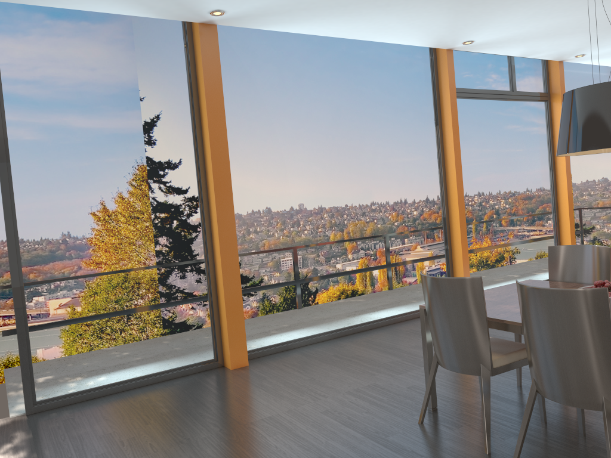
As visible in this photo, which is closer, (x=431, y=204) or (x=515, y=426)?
(x=515, y=426)

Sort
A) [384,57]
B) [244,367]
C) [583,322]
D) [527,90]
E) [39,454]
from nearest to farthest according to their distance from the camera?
[583,322] → [39,454] → [244,367] → [384,57] → [527,90]

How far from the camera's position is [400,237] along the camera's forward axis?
616 cm

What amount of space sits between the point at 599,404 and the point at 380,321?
11.8ft

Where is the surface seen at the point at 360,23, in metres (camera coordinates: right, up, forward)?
(0.53, 1.95, 5.12)

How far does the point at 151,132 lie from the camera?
4.68 meters

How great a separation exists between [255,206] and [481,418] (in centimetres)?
282

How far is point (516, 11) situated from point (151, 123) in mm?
3649

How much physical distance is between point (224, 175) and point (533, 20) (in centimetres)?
359

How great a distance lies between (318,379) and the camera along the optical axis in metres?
4.37

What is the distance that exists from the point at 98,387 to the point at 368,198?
3.31 meters

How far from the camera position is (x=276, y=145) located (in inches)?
210

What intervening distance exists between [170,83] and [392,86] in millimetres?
2622

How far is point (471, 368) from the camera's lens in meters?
3.05

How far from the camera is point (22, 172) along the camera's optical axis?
13.6 ft

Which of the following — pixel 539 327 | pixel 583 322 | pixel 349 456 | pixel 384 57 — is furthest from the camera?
pixel 384 57

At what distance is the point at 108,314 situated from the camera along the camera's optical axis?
4.48m

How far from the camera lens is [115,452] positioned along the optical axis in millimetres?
3323

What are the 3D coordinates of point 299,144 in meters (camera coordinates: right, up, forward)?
(-0.06, 0.83, 5.47)

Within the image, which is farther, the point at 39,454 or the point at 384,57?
the point at 384,57

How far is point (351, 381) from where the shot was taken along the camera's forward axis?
14.0ft

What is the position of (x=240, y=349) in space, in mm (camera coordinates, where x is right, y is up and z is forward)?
(-598, -1160, 4891)

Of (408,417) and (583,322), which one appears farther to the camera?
(408,417)
